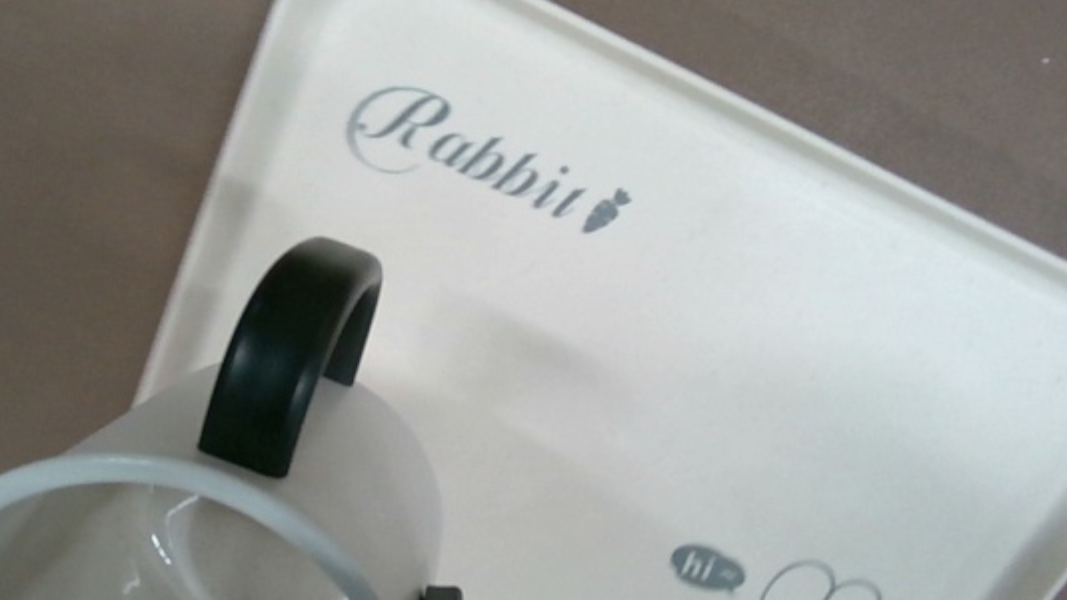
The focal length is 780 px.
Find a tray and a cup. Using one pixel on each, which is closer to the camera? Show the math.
Tray: at (752, 411), depth ≈ 25.1 cm
Cup: at (210, 547), depth ≈ 19.9 cm
Compare the depths: 19.9 < 25.1
Closer: cup
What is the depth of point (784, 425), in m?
0.252
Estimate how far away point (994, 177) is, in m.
0.230
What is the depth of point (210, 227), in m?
0.240
